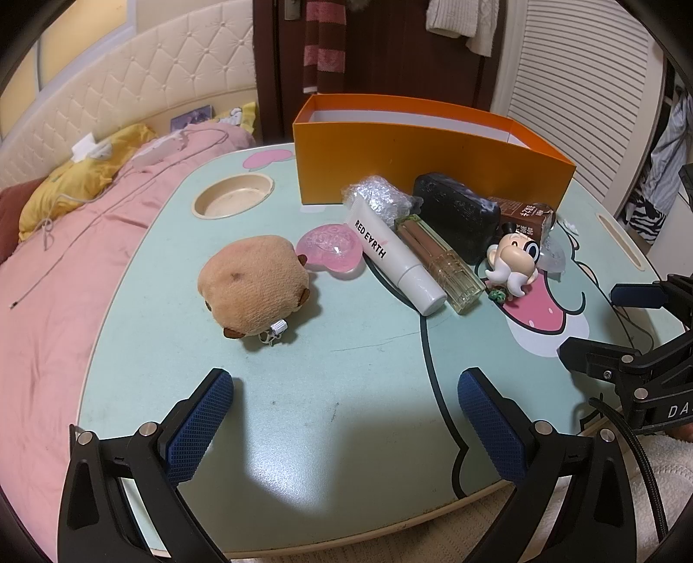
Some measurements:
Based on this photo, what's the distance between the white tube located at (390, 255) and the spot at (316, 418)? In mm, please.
89
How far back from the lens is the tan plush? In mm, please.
112
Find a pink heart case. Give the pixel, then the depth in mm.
(329, 249), 148 mm
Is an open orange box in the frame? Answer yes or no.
yes
